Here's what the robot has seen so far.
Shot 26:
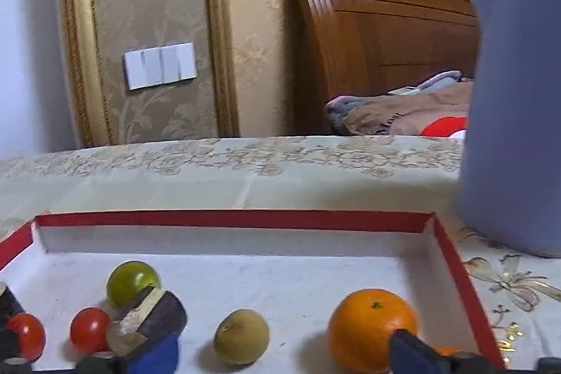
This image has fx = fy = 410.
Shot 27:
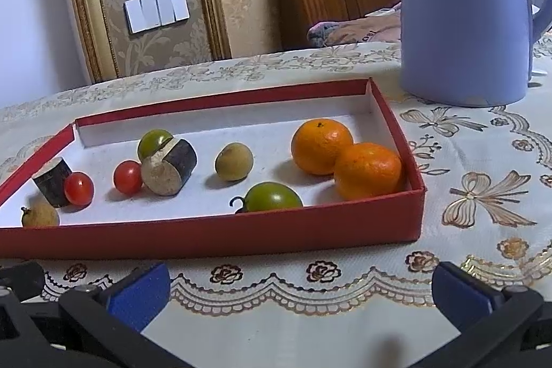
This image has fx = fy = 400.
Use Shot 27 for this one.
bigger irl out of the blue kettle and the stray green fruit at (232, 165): the blue kettle
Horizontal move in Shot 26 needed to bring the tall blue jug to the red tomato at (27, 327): left.
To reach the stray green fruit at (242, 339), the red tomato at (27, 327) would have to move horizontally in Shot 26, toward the right.
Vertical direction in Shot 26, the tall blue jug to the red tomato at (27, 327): down.
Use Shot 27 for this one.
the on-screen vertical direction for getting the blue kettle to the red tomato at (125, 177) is down
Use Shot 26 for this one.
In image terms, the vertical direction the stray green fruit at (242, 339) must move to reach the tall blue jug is up.
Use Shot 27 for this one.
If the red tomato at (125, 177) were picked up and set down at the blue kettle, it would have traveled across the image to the right.
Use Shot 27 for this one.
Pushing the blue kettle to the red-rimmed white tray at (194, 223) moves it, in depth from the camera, closer
